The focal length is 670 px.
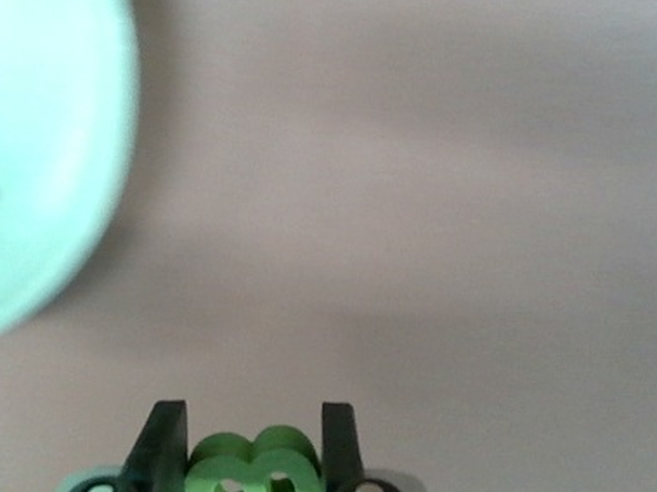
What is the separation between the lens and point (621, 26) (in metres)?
0.198

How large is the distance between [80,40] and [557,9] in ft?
0.461

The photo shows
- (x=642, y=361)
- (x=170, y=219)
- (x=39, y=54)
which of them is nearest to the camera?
(x=39, y=54)

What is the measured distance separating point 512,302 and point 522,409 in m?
0.044

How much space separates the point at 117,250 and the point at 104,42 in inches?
2.95

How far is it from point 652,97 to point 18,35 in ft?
0.634

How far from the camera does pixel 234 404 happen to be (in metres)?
0.250

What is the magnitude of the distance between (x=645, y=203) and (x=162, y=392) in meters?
0.179

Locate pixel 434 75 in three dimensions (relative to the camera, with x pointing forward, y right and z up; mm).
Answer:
(204, 32, 52)

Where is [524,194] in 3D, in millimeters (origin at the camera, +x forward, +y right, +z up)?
(218, 63, 17)

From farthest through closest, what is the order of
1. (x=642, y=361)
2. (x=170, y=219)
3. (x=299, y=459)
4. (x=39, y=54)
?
(x=642, y=361)
(x=170, y=219)
(x=39, y=54)
(x=299, y=459)

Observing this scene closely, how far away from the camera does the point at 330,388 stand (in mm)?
247

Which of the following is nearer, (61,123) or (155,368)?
(61,123)

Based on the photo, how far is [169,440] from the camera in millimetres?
143

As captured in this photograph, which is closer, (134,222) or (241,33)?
(241,33)

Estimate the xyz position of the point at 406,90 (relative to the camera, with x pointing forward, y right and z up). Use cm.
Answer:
(20.5, 2.4, 4.8)

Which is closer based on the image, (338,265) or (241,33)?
(241,33)

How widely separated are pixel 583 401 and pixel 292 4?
0.562 ft

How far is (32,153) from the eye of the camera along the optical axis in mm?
208

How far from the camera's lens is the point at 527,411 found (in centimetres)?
25.0

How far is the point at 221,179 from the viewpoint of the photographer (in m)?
0.216

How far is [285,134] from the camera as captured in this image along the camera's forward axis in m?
0.211

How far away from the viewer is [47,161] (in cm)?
20.9
